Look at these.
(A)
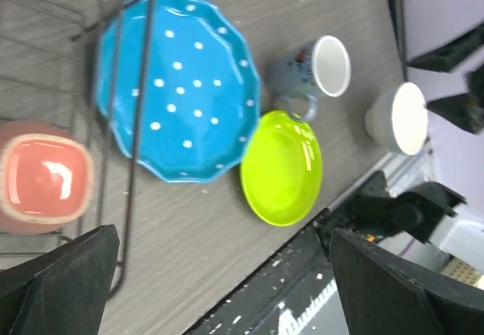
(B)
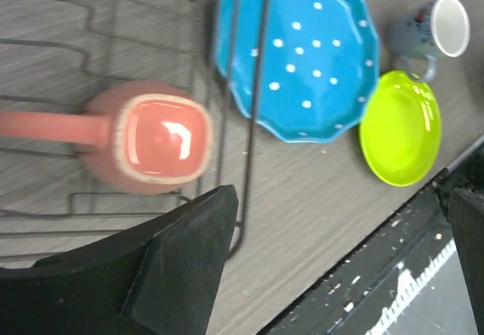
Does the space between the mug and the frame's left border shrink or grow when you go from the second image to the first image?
shrink
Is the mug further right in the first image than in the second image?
no
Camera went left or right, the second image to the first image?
right
